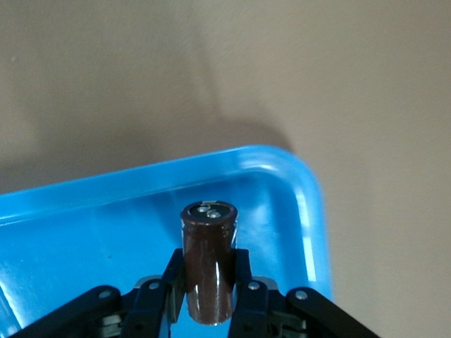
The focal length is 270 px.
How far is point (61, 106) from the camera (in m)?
0.157
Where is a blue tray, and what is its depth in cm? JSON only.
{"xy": [74, 236], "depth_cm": 17.7}
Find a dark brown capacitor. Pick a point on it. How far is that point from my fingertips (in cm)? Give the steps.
Where the fingertips would meet: pixel (210, 275), depth ≈ 16.4 cm
Dark brown capacitor: pixel (208, 222), depth ≈ 12.6 cm
Forward = object depth - fingertip depth = 12.6 - 16.4 = -3.8 cm
Right of the fingertips ≈ 0.2 cm
Down from the fingertips ≈ -3.9 cm
Total distance = sqrt(forward^2 + right^2 + down^2) = sqrt((-3.8)^2 + 0.2^2 + (-3.9)^2) = 5.4 cm
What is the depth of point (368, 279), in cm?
19.6
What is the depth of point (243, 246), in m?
0.181
